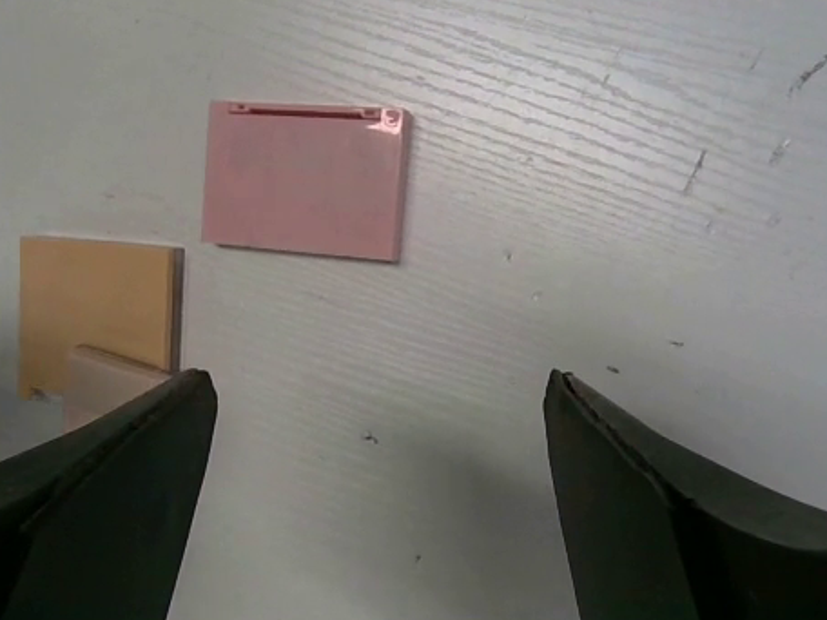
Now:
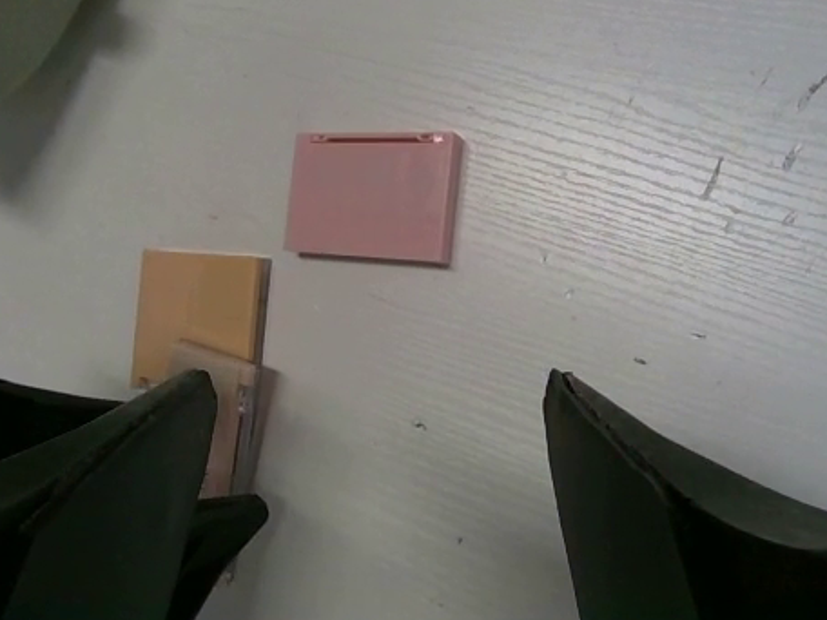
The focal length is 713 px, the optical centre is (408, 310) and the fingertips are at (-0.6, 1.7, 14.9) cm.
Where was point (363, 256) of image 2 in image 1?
[299, 251]
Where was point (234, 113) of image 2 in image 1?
[127, 68]
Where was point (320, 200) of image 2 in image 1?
[243, 183]
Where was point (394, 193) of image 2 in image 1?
[334, 179]
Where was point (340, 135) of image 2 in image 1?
[265, 105]
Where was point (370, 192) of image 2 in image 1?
[305, 176]
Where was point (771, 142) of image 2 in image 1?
[759, 134]
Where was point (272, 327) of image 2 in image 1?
[189, 329]
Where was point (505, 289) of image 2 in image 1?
[464, 289]
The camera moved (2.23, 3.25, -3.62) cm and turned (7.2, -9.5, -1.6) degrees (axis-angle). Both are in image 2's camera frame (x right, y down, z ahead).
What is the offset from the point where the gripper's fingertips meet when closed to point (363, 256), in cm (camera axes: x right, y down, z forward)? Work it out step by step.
Same point in image 1: (299, 251)
Lens distortion: small
Corrected for the turn = (299, 251) rotated by (-7.2, 9.5, 1.6) degrees = (419, 340)
Disparity in y = 340 - 256 = 84 px
Pixels from centre = 340 - 310 = 30 px
Depth = (focal length * move down - pixels from centre * move ahead) / disparity = (713 * 3.25 - 30 * (-3.62)) / 84 = (2317.25 - (-108.6)) / 84 = 2425.85 / 84 = 28.9 cm
Right of the camera = (x - centre x) * depth / focal length = (363 - 408) * 28.9 / 713 = -1.8 cm
Down from the camera = (y - centre y) * depth / focal length = (256 - 310) * 28.9 / 713 = -2.2 cm
From the fingertips = (right, down, depth) - fingertips = (-1.8, -2.2, 28.9) - (-0.6, 1.7, 14.9) = (-1.2, -3.9, 14.0) cm
Between the fingers? no
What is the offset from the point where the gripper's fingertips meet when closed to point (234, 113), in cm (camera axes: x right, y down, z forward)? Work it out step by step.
Same point in image 1: (127, 68)
Lens distortion: small
Corrected for the turn = (127, 68) rotated by (-7.2, 9.5, 1.6) degrees = (268, 168)
Disparity in y = 168 - 113 = 55 px
Pixels from centre = 168 - 310 = -142 px
Depth = (focal length * move down - pixels from centre * move ahead) / disparity = (713 * 3.25 - (-142) * (-3.62)) / 55 = (2317.25 - 514.04) / 55 = 1803.21 / 55 = 32.8 cm
Right of the camera = (x - centre x) * depth / focal length = (234 - 408) * 32.8 / 713 = -8.0 cm
Down from the camera = (y - centre y) * depth / focal length = (113 - 310) * 32.8 / 713 = -9.1 cm
From the fingertips = (right, down, depth) - fingertips = (-8.0, -9.1, 32.8) - (-0.6, 1.7, 14.9) = (-7.4, -10.8, 17.9) cm
Between the fingers? no
